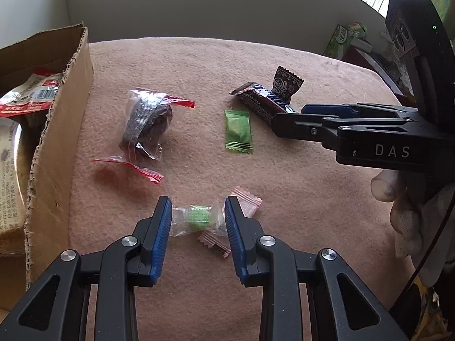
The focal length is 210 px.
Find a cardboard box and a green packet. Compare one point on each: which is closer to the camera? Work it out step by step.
Cardboard box: at (51, 177), depth: about 9.1 cm
Green packet: at (238, 138), depth: about 17.7 cm
Compare the depths: 9.1 < 17.7
Answer: cardboard box
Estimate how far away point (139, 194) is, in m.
0.137
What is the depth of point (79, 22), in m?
0.532
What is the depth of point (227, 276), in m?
0.113
